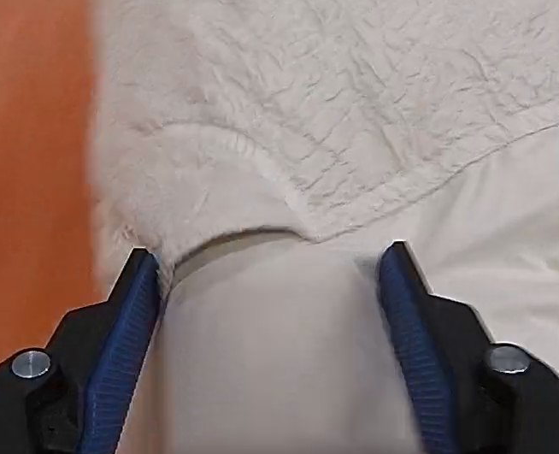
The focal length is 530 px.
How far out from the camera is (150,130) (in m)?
0.13

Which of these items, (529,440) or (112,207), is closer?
(529,440)

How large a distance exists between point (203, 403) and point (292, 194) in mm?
53

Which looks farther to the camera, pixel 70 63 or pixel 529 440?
pixel 70 63

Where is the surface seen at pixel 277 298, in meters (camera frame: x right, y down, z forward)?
(0.000, 0.016, 0.119)

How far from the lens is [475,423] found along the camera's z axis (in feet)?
0.23

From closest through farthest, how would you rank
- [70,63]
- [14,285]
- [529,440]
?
[529,440] → [14,285] → [70,63]

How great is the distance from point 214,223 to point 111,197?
2.8 centimetres

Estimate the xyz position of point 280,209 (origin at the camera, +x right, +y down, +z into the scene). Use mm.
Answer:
(0, -4, 125)

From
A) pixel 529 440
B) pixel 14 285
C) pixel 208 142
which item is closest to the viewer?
pixel 529 440

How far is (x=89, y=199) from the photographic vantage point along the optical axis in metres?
0.35

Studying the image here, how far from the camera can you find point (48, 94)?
0.41 m

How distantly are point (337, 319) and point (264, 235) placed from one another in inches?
1.02

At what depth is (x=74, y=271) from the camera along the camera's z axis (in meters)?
0.32

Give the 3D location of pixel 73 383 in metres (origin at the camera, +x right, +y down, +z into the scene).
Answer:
(-0.031, 0.025, 0.076)

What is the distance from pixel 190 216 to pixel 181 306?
0.02 meters

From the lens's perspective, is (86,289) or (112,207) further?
(86,289)

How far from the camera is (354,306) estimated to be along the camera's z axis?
12.2 cm

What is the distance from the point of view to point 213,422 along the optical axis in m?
0.11

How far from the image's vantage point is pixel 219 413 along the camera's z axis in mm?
106

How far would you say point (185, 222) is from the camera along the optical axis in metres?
0.12

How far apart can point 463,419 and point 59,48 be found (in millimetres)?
491

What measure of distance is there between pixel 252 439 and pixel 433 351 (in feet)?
0.14
